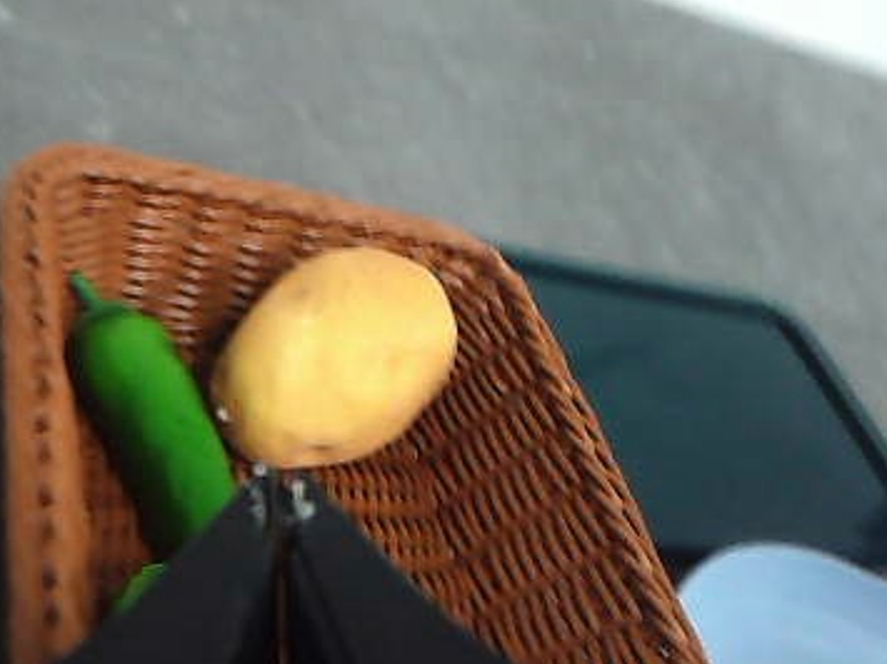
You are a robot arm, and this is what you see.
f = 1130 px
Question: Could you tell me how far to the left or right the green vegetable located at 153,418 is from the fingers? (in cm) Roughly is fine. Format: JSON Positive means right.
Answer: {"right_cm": -4}

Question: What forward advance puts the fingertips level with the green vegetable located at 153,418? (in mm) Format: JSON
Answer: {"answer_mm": 176}

